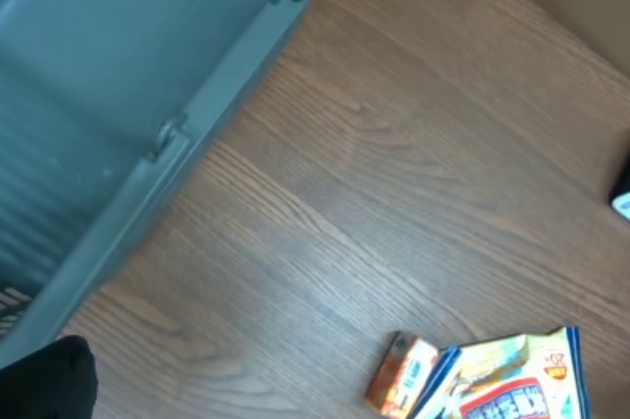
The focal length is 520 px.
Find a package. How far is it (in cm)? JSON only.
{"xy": [500, 418], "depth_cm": 48.0}
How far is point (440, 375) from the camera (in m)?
0.49
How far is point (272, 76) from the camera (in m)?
0.54
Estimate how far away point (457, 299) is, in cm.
54.1
